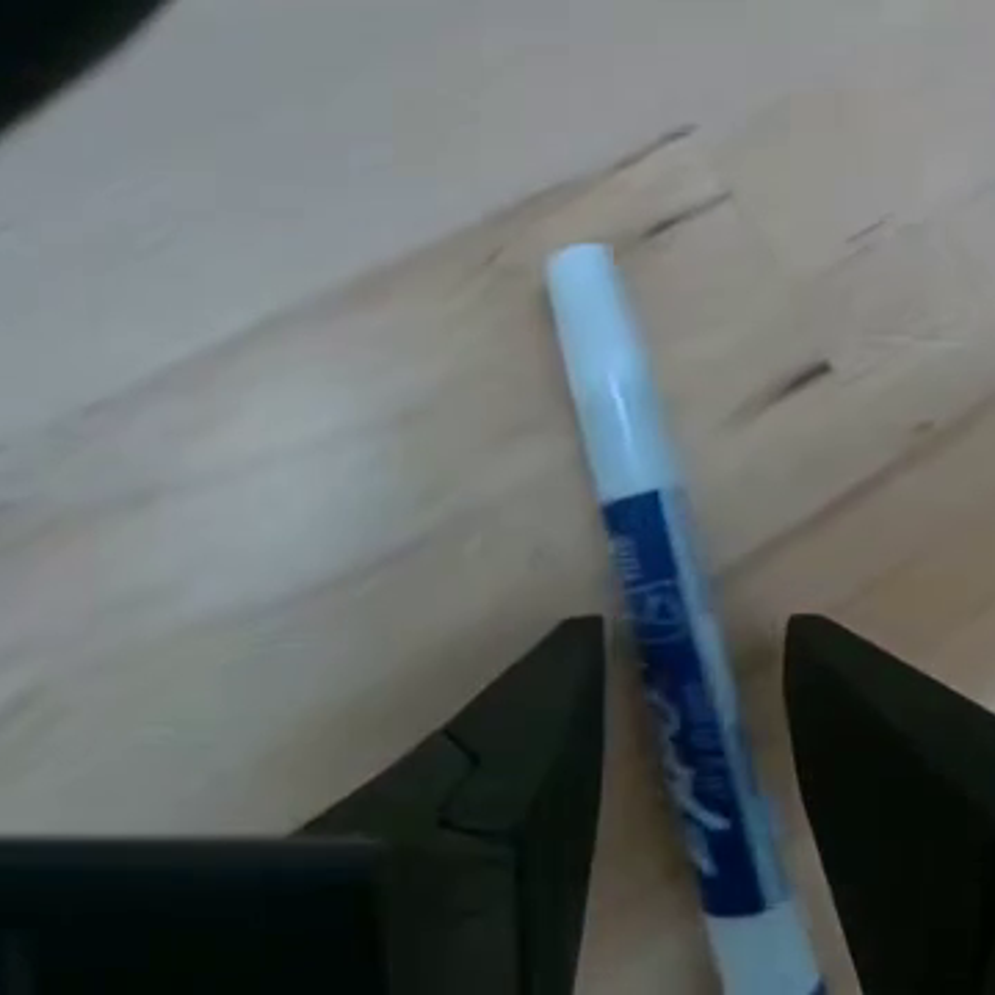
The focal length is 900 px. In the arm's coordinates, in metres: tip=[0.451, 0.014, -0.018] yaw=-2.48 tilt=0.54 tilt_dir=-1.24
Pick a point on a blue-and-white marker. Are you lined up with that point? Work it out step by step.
Blue-and-white marker: pixel (656, 664)
Going straight down, the gripper lands at: (702, 662)
Offset right in the image ≈ -0.009 m
Offset up in the image ≈ 0.000 m
Image right, in the arm's axes = (cos(yaw), sin(yaw)) = (cos(-2.48), sin(-2.48)) = (-0.789, -0.614)
Image up, in the arm's axes = (-sin(yaw), cos(yaw)) = (0.614, -0.789)
Move = offset right * image right + offset up * image up = -0.009 * (-0.789, -0.614) + 0.000 * (0.614, -0.789) = (0.007, 0.006) m
Target = tip + move = (0.451, 0.014) + (0.007, 0.006) = (0.458, 0.020) m
Distance to move = sqrt(0.007^2 + 0.006^2) = 0.009 m
Lined up (within 0.02 m)? 0.009 < 0.02, so yes
